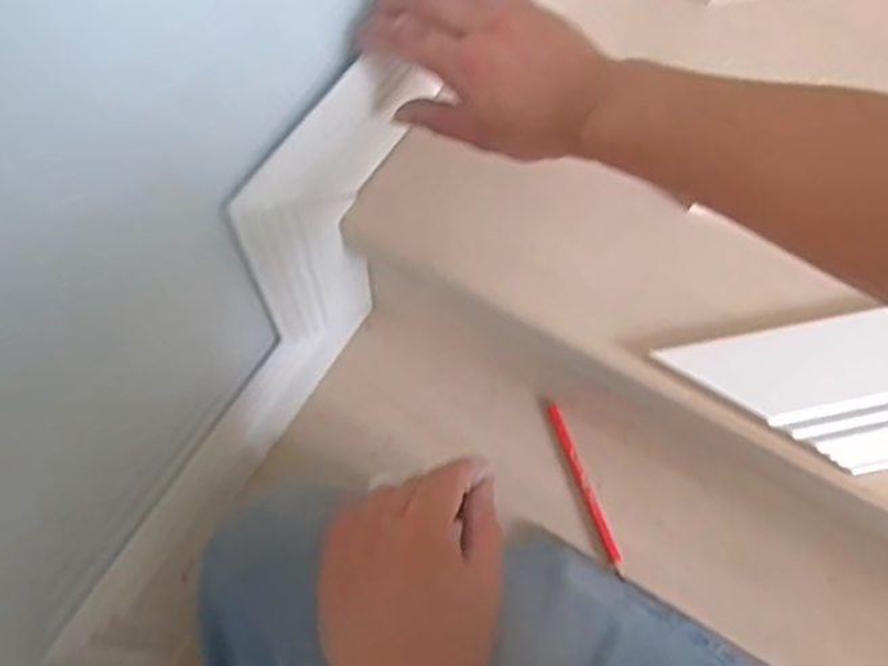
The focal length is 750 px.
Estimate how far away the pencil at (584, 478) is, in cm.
63.4
